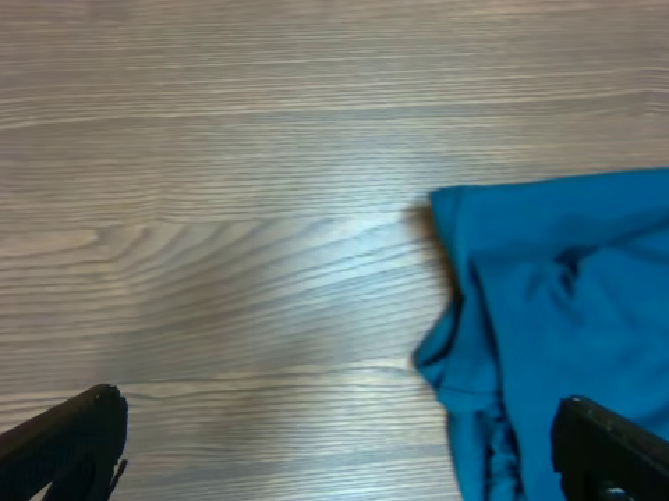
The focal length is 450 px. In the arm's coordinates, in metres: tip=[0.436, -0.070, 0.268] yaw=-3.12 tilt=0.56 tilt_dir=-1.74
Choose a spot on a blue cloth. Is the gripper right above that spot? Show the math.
Blue cloth: at (618, 266)
Where the gripper would land: (301, 323)
Error right in the picture ~ 0.260 m
Error up in the picture ~ 0.047 m
Picture right, in the arm's axes = (cos(yaw), sin(yaw)) = (cos(-3.12), sin(-3.12)) = (-1.000, -0.022)
Picture up, in the arm's axes = (-sin(yaw), cos(yaw)) = (0.022, -1.000)
Move = error right * picture right + error up * picture up = 0.260 * (-1.000, -0.022) + 0.047 * (0.022, -1.000) = (-0.259, -0.053) m
New position = tip + move = (0.436, -0.070) + (-0.259, -0.053) = (0.177, -0.123) m
Length of the move = sqrt((-0.259)**2 + (-0.053)**2) = 0.264 m
Lined up (within 0.02 m)? 0.264 >= 0.02, so no
